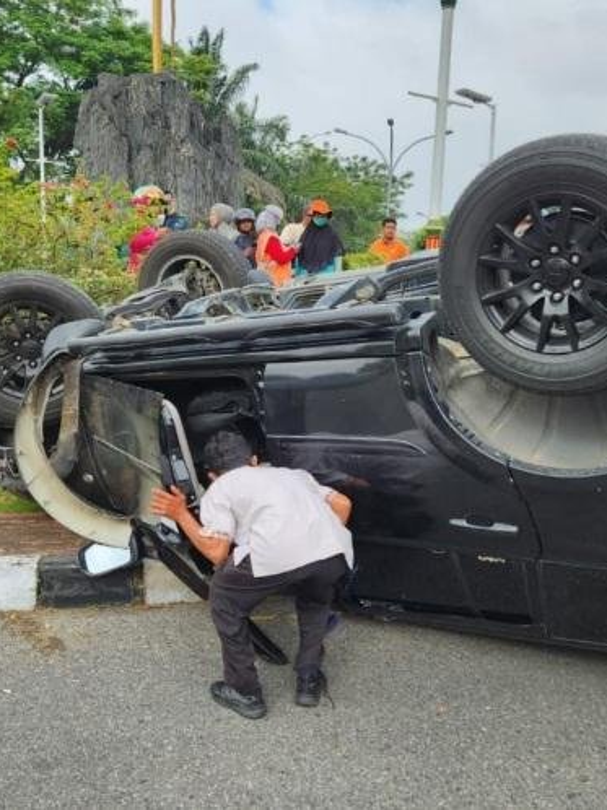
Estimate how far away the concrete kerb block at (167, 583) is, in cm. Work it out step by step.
Opposite edges: (143, 599), (201, 599)
Actual size ≈ 27.8 cm
Size in pixels = 201 - 143 = 58 px
Focal length ≈ 790 px
Distance = focal length * actual size / size in pixels = 790 * 27.8 / 58 = 378.7 cm
